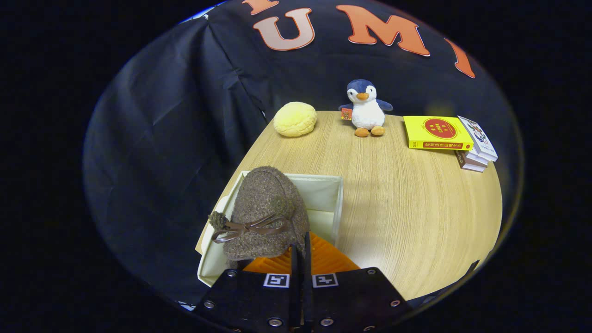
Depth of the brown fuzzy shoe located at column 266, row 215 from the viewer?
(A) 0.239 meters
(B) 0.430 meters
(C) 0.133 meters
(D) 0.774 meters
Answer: (C)
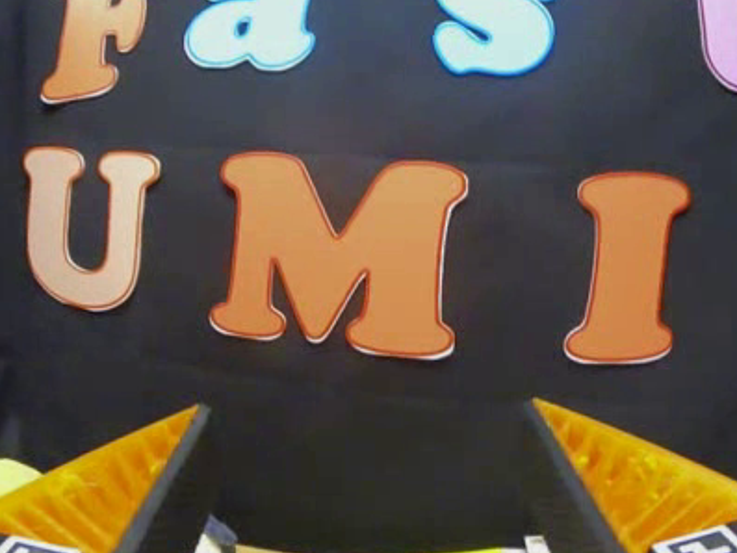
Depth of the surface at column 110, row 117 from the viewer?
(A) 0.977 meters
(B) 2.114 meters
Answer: (A)
